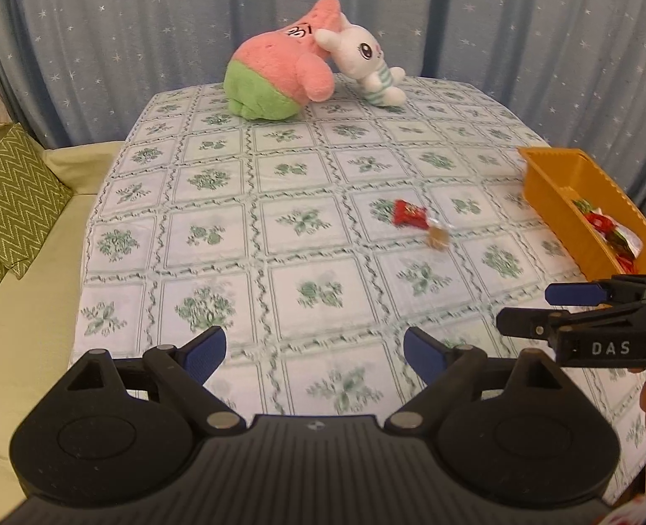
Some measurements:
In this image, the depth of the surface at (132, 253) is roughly 0.281 meters.
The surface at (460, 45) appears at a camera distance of 0.629 meters.
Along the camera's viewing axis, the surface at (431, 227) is 0.318 meters out.
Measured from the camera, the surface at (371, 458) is 0.050 meters away.
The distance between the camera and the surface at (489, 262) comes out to 0.303 meters.
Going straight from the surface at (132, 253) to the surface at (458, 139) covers 0.494 meters.
